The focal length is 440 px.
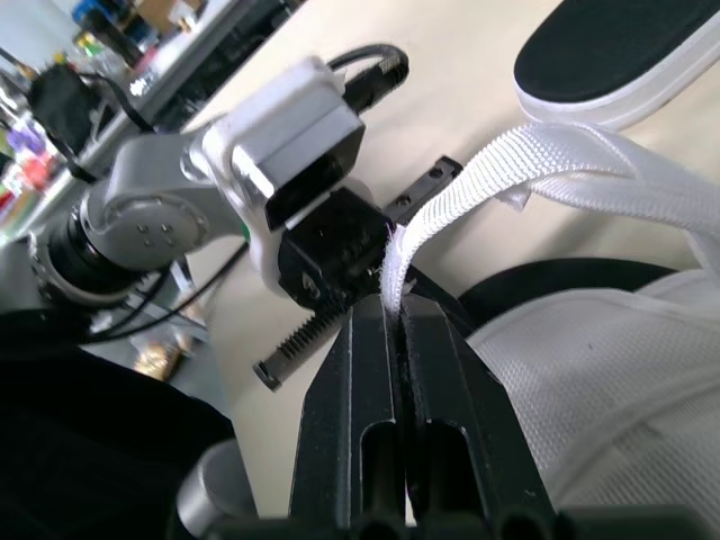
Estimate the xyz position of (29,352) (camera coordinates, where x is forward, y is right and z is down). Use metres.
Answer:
(0.281, -0.216, 0.053)

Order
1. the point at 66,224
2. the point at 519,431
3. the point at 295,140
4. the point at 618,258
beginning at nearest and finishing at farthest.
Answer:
the point at 519,431 → the point at 295,140 → the point at 618,258 → the point at 66,224

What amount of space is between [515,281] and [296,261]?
93mm

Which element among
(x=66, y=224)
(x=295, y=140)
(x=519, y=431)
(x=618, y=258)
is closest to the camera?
(x=519, y=431)

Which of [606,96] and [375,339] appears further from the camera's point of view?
[606,96]

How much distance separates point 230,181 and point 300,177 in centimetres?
2.3

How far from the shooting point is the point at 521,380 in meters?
0.113

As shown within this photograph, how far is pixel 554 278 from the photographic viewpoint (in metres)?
0.177

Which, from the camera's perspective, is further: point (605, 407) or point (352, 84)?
point (352, 84)

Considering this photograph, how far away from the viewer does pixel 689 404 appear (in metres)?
0.091

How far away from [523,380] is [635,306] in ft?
0.132

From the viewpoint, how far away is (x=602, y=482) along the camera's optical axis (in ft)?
0.284

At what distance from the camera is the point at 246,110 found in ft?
0.433

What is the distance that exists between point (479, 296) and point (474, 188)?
12.0cm

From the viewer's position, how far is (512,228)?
21.0cm

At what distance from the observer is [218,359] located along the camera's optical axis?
0.972 feet

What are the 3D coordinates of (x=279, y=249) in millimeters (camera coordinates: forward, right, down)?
(184, -35, -9)

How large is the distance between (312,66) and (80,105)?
1.261 metres

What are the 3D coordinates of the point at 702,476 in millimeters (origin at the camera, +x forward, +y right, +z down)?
(84, 66, 40)

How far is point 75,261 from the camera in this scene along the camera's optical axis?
0.242m

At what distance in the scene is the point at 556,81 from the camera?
213mm

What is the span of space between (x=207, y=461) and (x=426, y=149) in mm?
331
